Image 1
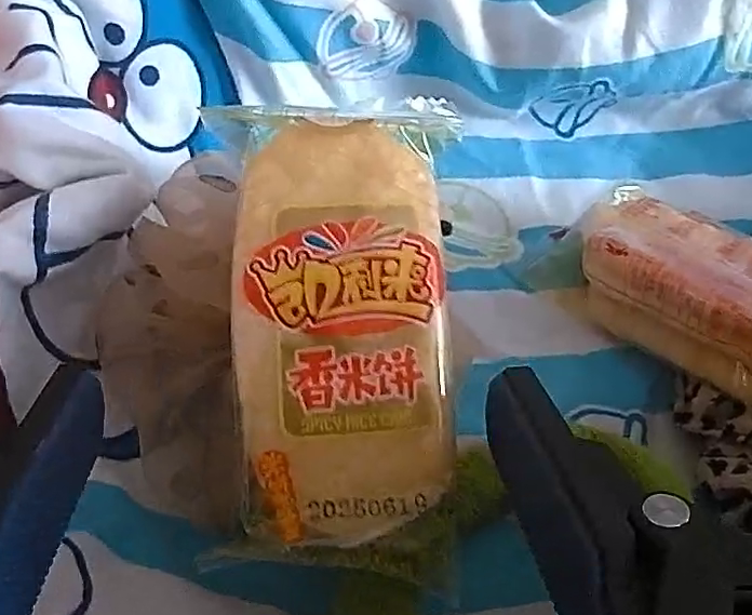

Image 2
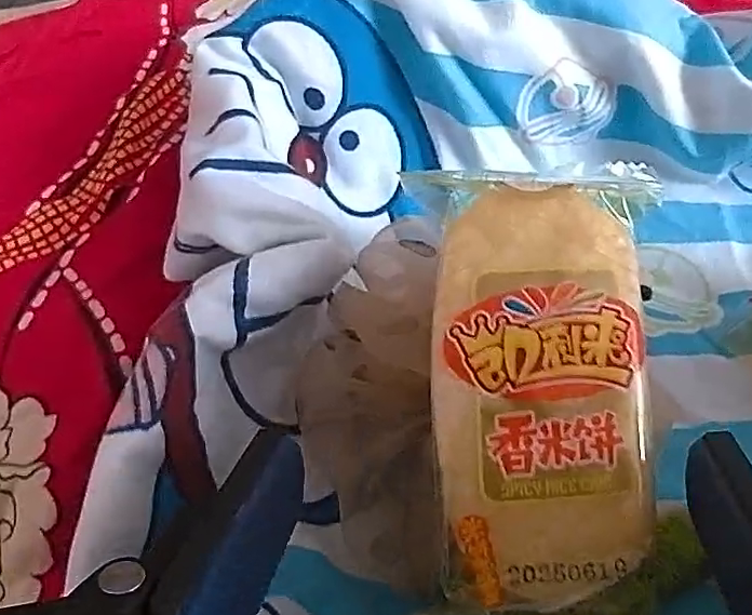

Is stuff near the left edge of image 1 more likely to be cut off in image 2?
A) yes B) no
B
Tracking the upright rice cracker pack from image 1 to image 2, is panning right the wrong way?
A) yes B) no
B
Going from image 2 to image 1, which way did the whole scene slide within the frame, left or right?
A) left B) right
A
